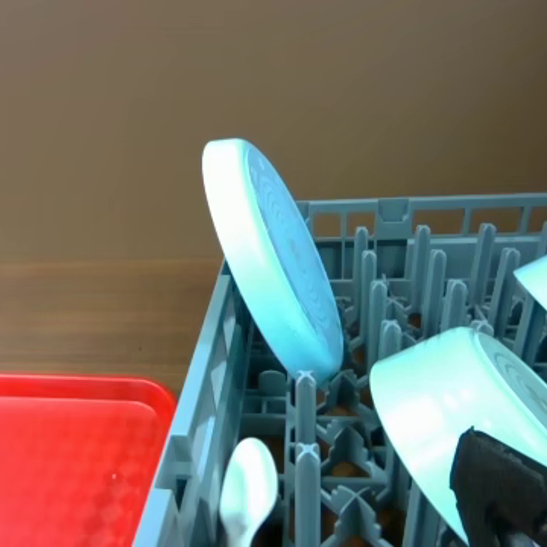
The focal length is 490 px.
Operator: How far to go forward till I'm level with the bowl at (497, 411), in centimeters?
Robot: roughly 7.7 cm
Operator: Euclidean distance, fingertips → the spoon, in centimeters?
Robot: roughly 18.2 cm
Operator: gripper has to go left to reach the plate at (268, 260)? (Y/N)
Robot: N
Operator: lateral offset of the bowl from the gripper fingers, in centimeters?
Robot: right: 10.6 cm
